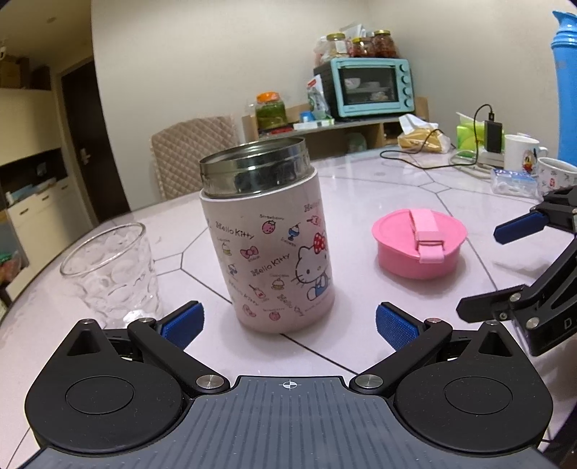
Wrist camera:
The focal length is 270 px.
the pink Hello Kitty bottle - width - 2.9 inches.
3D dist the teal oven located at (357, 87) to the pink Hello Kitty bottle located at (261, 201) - 47.8 inches.
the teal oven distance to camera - 42.8 inches.
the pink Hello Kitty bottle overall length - 5.6 inches.
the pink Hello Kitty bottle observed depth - 5.8 inches.
